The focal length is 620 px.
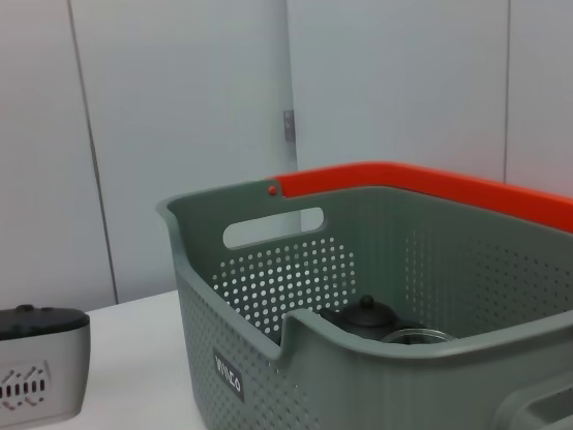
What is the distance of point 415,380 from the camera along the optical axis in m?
0.272

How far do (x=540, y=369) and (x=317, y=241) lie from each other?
0.344m

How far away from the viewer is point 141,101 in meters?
0.765

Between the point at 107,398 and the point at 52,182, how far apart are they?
28.7cm

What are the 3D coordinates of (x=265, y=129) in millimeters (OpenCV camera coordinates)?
(-28, -113, 827)

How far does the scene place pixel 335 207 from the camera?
2.037 ft

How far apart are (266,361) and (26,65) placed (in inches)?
20.47

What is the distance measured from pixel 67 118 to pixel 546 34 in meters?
0.530

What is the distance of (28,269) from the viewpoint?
782mm

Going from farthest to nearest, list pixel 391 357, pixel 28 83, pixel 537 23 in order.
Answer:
pixel 28 83 → pixel 537 23 → pixel 391 357

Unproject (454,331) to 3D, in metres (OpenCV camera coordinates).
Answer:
(0.152, 0.105, 0.574)

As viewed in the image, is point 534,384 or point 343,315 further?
point 343,315

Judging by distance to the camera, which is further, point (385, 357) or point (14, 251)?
point (14, 251)

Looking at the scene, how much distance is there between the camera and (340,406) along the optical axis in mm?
298

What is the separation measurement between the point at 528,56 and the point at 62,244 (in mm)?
577

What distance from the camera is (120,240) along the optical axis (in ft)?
2.659

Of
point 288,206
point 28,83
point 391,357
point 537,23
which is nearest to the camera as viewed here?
point 391,357

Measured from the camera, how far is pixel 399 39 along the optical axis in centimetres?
60.5

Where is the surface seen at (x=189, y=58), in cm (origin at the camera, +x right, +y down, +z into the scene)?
(-11.9, -19.3, 76.8)

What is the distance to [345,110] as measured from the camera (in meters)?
0.709

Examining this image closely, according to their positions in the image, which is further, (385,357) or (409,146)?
(409,146)

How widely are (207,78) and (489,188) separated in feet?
1.335

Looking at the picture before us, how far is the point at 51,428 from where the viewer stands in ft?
1.858
